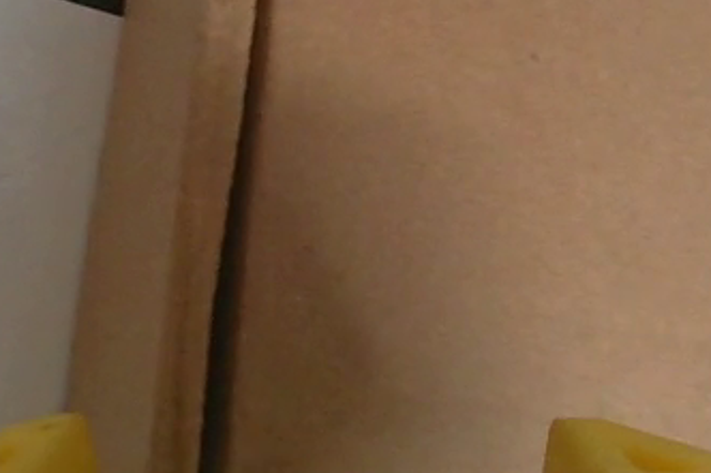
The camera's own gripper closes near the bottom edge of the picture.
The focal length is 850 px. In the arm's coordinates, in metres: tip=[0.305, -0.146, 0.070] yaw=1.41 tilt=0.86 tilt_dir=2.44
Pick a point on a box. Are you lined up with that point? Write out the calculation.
Box: at (590, 125)
Spot straight below the gripper: (284, 452)
Gap right in the picture ≈ 0.054 m
Gap up in the picture ≈ 0.047 m
Picture right, in the arm's axes = (cos(yaw), sin(yaw)) = (cos(1.41), sin(1.41)) = (0.160, 0.987)
Picture up, in the arm's axes = (-sin(yaw), cos(yaw)) = (-0.987, 0.160)
Move = gap right × picture right + gap up × picture up = 0.054 × (0.160, 0.987) + 0.047 × (-0.987, 0.160) = (-0.038, 0.061) m
New position = tip + move = (0.305, -0.146) + (-0.038, 0.061) = (0.267, -0.085) m
Length of the move = √((-0.038)² + 0.061²) = 0.072 m
Lined up (within 0.02 m)? 0.072 ≥ 0.02, so no
